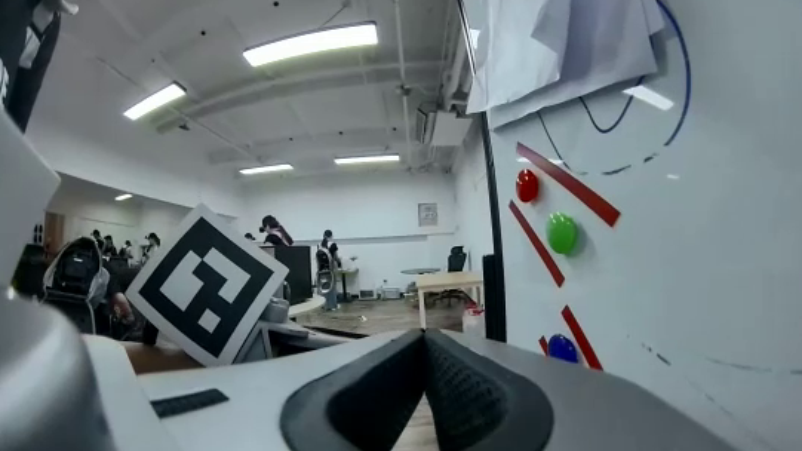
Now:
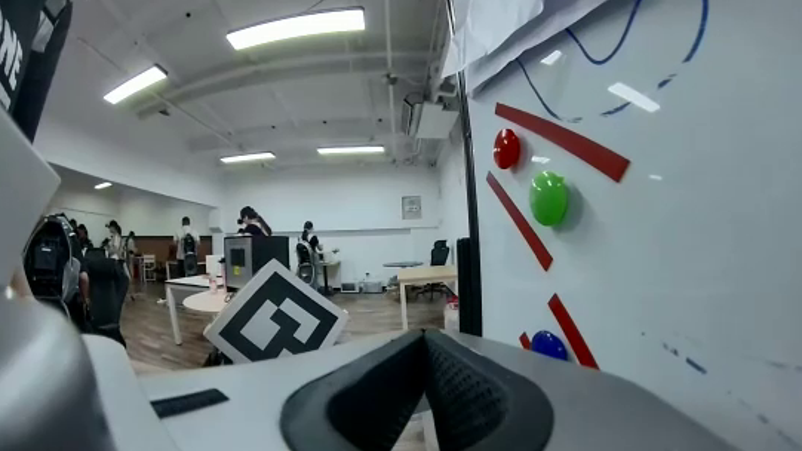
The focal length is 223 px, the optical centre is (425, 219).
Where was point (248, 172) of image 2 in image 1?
[267, 183]
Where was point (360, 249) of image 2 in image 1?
[378, 257]
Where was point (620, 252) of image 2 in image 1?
[612, 278]
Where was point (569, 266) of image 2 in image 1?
[577, 284]
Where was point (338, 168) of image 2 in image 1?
[355, 176]
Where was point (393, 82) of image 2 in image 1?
[407, 93]
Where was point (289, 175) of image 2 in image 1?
[307, 185]
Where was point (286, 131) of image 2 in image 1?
[303, 142]
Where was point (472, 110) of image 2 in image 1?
[494, 144]
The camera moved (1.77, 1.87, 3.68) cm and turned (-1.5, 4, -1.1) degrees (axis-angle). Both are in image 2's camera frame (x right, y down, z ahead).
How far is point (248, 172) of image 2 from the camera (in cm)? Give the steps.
Same point in image 1: (267, 183)
Lens distortion: too large to triangulate
Depth by eye ≈ 419.5 cm
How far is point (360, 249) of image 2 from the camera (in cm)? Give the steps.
Same point in image 1: (378, 257)
Lens distortion: small
Without the rotation = (378, 257) rotated by (1.5, -4, 1.1) degrees = (361, 251)
Disparity in y = 251 - 249 = 2 px, too small to triangulate
Depth by eye ≈ 446.1 cm
